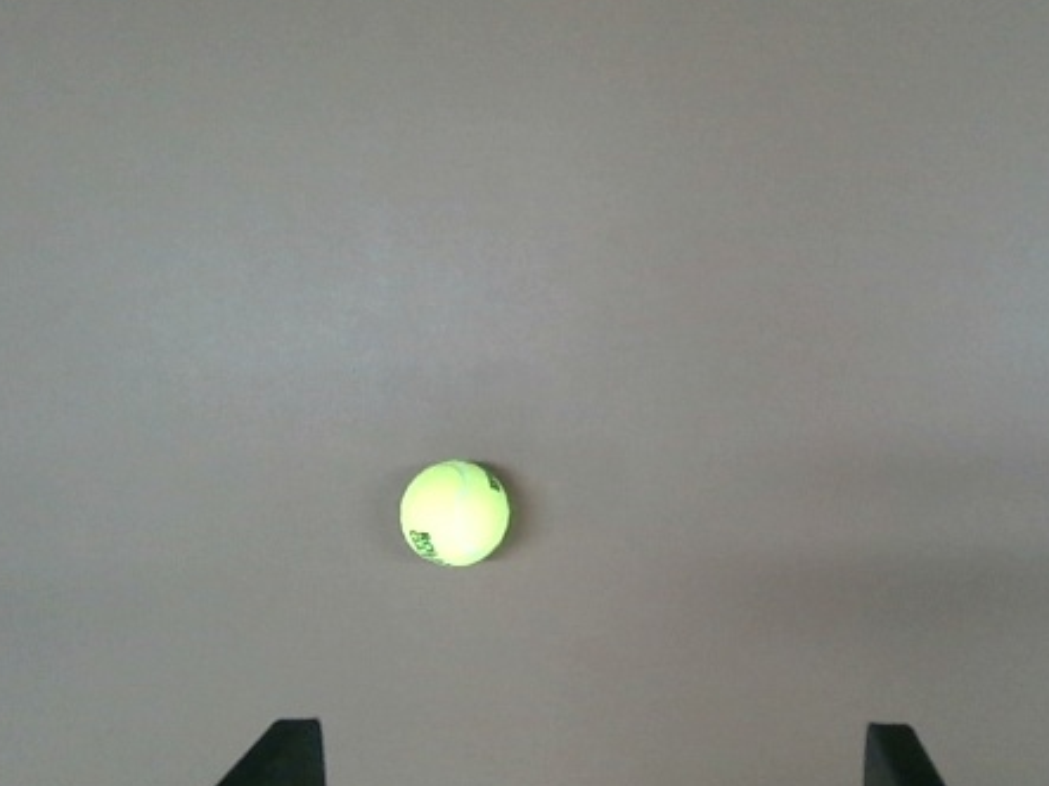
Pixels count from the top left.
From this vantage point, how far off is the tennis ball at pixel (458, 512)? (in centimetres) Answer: 56.7
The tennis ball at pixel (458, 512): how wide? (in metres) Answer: 0.066
